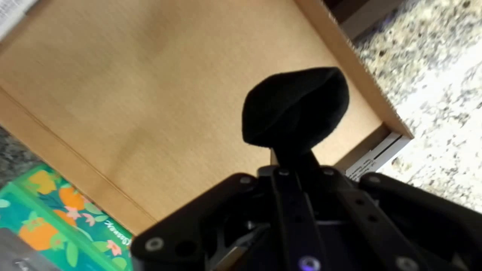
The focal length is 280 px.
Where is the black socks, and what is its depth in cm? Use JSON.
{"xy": [295, 109], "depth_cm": 13.3}
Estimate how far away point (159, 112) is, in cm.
33.4
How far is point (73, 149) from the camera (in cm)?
32.6
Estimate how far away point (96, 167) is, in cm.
33.7
